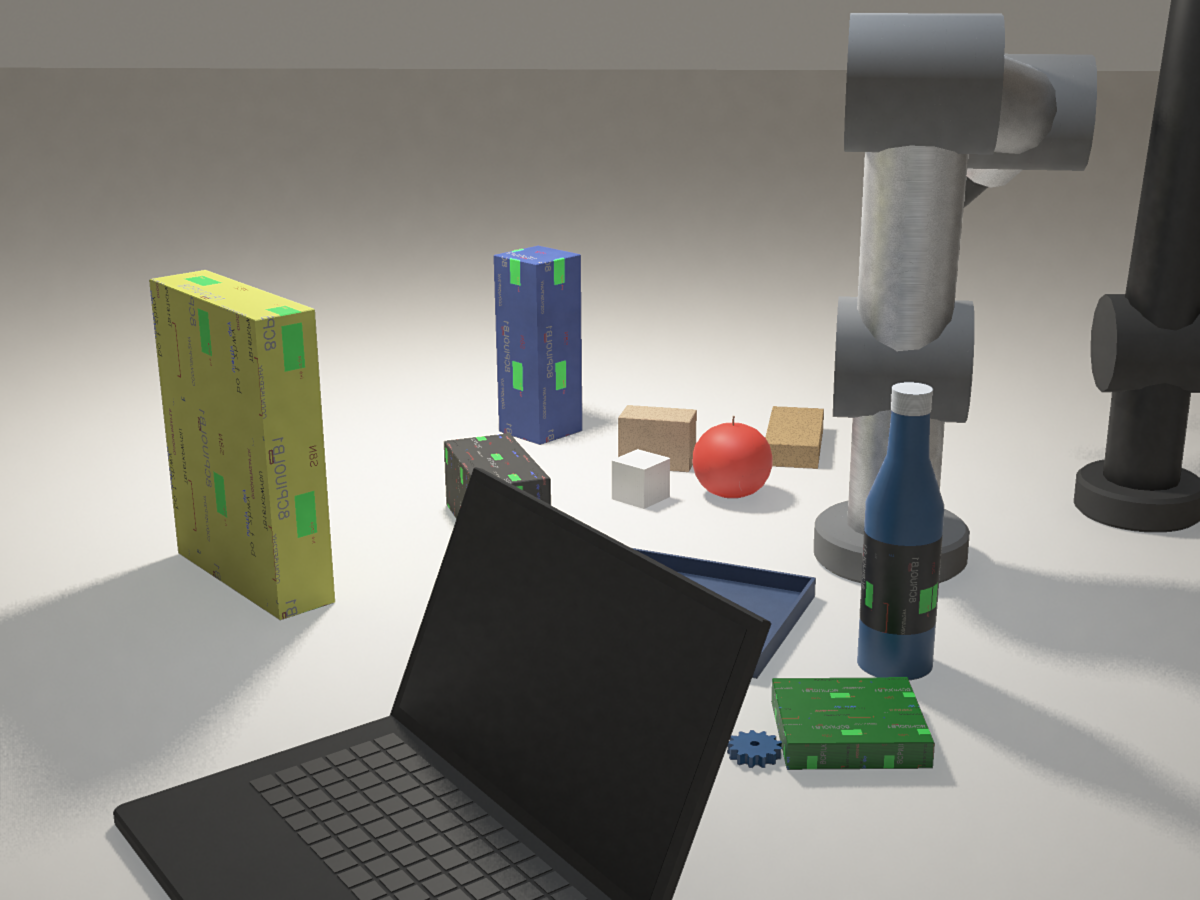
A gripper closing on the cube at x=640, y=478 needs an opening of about 0.06 m.
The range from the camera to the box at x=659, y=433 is 1.65 m.
